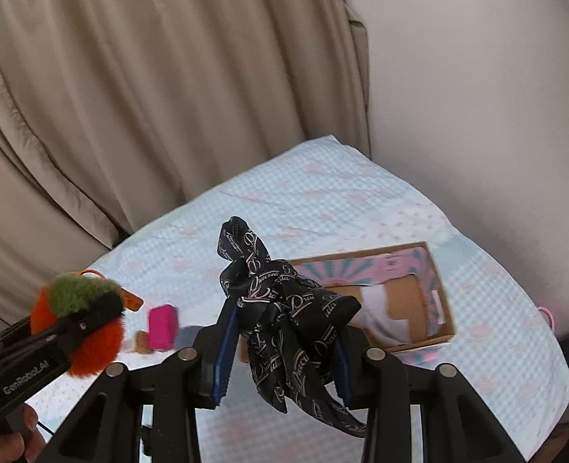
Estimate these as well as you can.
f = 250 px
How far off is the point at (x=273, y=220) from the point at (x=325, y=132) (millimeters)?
It comes to 493 mm.

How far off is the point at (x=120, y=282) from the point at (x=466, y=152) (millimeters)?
It comes to 1034 mm.

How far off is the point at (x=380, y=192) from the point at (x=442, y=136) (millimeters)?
It comes to 256 mm.

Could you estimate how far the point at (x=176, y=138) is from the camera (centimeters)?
The depth is 69.6 cm.

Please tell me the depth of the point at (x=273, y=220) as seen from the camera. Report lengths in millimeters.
Estimated at 628 mm.

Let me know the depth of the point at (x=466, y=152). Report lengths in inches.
About 19.6 in from the camera.

